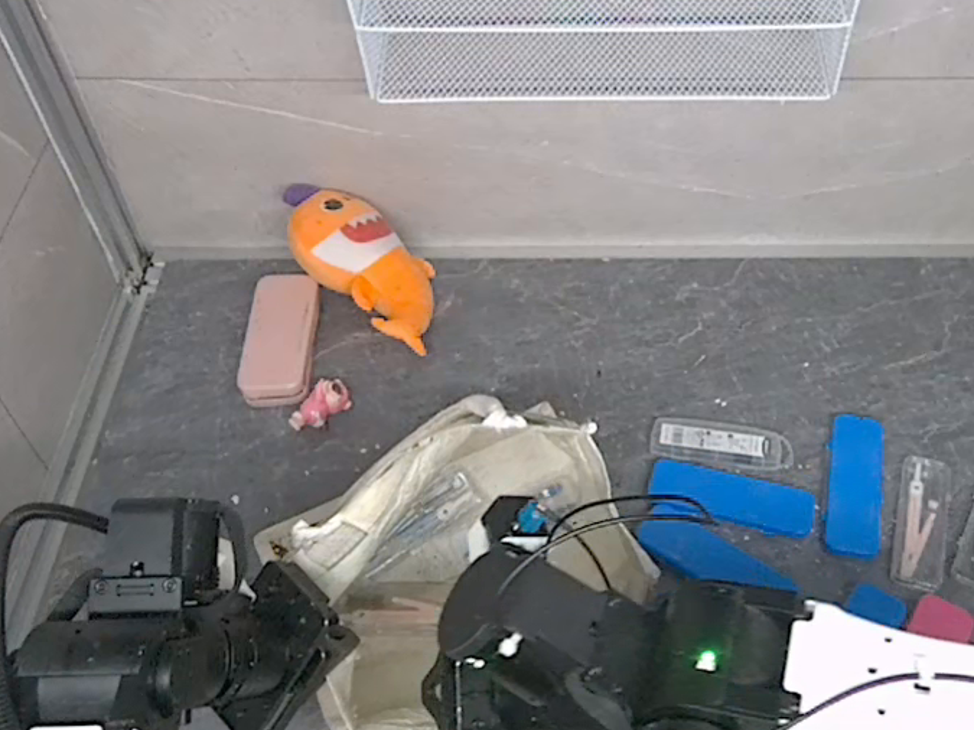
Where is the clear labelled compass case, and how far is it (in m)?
(738, 445), 1.039 m
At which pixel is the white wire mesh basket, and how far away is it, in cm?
(590, 16), 90.1 cm
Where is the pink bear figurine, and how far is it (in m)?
(326, 398), 1.073 m
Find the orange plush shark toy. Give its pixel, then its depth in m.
(344, 244), 1.126 m
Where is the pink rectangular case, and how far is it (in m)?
(279, 338), 1.126 m
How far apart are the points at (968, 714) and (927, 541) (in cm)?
55.5
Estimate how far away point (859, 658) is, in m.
0.474
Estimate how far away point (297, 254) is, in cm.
113.6
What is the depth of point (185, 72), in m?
1.078
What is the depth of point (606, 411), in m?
1.097
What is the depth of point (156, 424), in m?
1.084
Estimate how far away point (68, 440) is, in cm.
113.0
